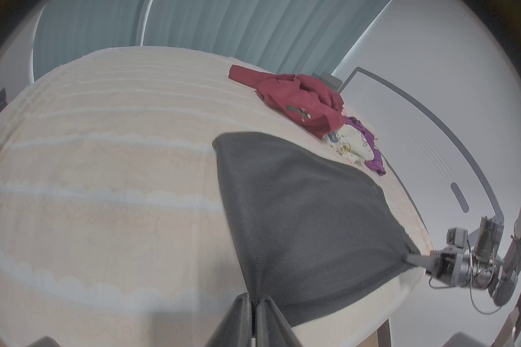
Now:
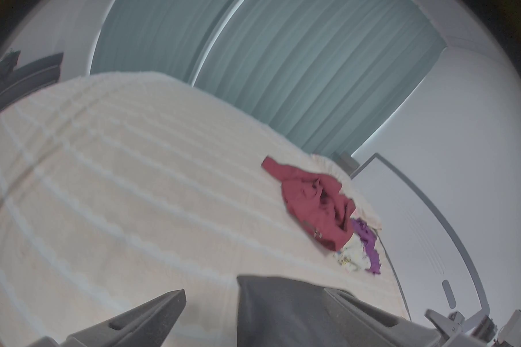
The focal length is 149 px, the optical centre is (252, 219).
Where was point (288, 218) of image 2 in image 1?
[268, 109]
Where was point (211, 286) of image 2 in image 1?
[181, 153]
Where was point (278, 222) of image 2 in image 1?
[257, 110]
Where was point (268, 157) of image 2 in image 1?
[233, 65]
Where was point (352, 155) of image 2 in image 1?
[333, 74]
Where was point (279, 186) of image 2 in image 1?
[253, 90]
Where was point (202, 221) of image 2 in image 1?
[166, 109]
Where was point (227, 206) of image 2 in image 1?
[193, 99]
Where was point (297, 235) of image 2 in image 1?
[283, 121]
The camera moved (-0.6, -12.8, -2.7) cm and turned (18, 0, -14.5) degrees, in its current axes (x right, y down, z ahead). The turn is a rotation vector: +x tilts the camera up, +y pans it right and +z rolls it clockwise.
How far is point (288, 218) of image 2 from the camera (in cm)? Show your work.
Match in image 1: (268, 109)
Lens distortion: too large to triangulate
Depth ~ 37.4 cm
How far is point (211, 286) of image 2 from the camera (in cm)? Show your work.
Match in image 1: (181, 153)
Lens distortion: too large to triangulate
Depth ~ 18.3 cm
